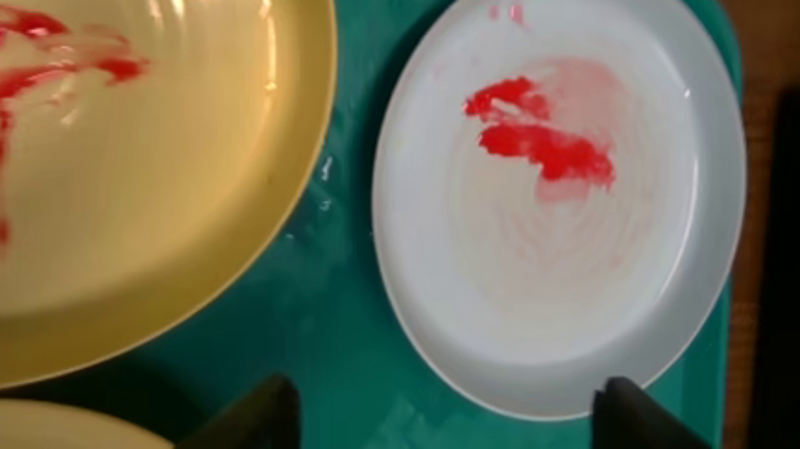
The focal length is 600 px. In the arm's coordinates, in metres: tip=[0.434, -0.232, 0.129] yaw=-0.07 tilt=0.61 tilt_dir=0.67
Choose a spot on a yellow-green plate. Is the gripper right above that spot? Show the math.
Yellow-green plate: pixel (58, 117)
Where the gripper would land: (275, 267)
Offset right in the image ~ -0.064 m
Offset up in the image ~ 0.050 m
Image right, in the arm's axes = (cos(yaw), sin(yaw)) = (cos(-0.07), sin(-0.07)) = (0.998, -0.070)
Image up, in the arm's axes = (-sin(yaw), cos(yaw)) = (0.070, 0.998)
Move = offset right * image right + offset up * image up = -0.064 * (0.998, -0.070) + 0.050 * (0.070, 0.998) = (-0.060, 0.054) m
Goal = tip + move = (0.434, -0.232) + (-0.060, 0.054) = (0.374, -0.178) m
Distance to move = sqrt((-0.060)**2 + 0.054**2) = 0.081 m
Lined up (within 0.02 m)? 0.081 >= 0.02, so no
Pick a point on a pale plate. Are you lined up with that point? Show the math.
Pale plate: pixel (557, 182)
Where the gripper would land: (275, 267)
Offset right in the image ~ 0.116 m
Offset up in the image ~ 0.029 m
Image right, in the arm's axes = (cos(yaw), sin(yaw)) = (cos(-0.07), sin(-0.07)) = (0.998, -0.070)
Image up, in the arm's axes = (-sin(yaw), cos(yaw)) = (0.070, 0.998)
Move = offset right * image right + offset up * image up = 0.116 * (0.998, -0.070) + 0.029 * (0.070, 0.998) = (0.118, 0.021) m
Goal = tip + move = (0.434, -0.232) + (0.118, 0.021) = (0.552, -0.211) m
Distance to move = sqrt(0.118**2 + 0.021**2) = 0.120 m
Lined up (within 0.02 m)? 0.120 >= 0.02, so no
